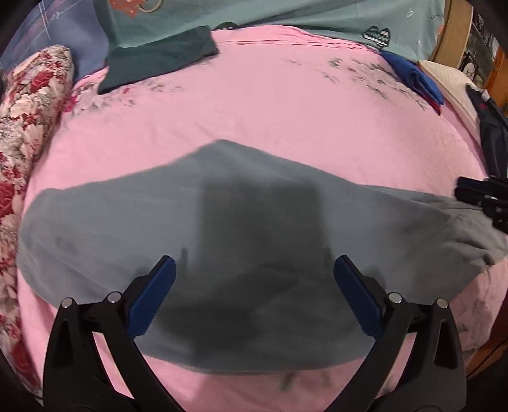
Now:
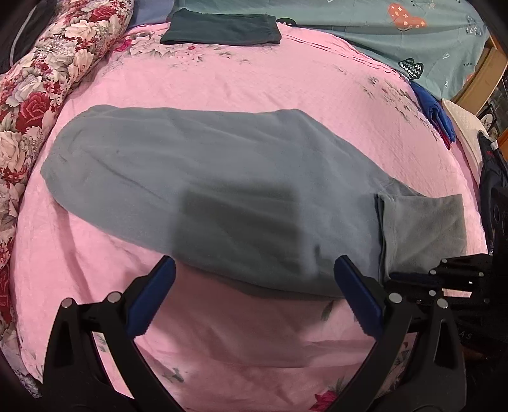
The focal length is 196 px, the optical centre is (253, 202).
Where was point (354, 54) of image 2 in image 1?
[308, 38]
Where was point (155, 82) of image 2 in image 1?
[92, 145]
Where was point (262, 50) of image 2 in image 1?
[198, 69]
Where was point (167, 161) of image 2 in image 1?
[98, 245]
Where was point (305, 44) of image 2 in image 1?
[250, 45]
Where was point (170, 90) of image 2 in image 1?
[104, 152]
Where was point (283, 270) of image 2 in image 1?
[223, 350]
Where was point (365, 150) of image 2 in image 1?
[331, 157]
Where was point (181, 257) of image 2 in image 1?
hidden
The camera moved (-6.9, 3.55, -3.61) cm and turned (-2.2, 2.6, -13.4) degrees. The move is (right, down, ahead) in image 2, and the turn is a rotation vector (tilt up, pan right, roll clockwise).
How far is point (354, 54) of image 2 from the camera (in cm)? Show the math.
Same point in image 1: (308, 38)
Lens distortion: too large to triangulate
Estimated depth ≈ 40.1 cm
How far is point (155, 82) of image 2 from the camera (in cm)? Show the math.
Same point in image 1: (92, 145)
Lens distortion: too large to triangulate
Estimated depth ≈ 22.1 cm
